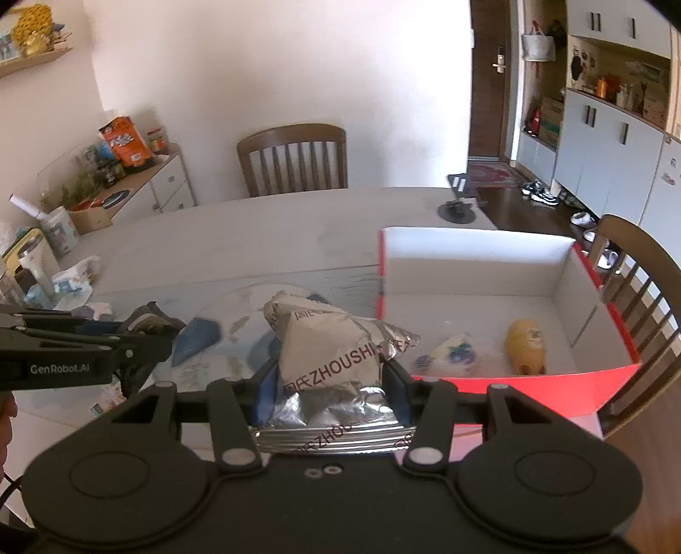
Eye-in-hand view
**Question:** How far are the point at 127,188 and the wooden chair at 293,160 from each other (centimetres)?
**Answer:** approximately 69.2 cm

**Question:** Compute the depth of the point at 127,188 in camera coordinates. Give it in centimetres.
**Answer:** approximately 91.6 cm

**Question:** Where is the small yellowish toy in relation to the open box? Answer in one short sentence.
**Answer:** The yellowish toy is inside the open box.

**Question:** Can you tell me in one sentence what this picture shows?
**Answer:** A black gripper holds a shiny packet over a table in a home, with an open box to its right, wooden chairs around the table and white cabinets in the background.

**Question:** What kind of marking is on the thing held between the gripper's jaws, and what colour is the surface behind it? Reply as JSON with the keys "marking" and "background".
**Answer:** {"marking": "printed lettering", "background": "silver"}

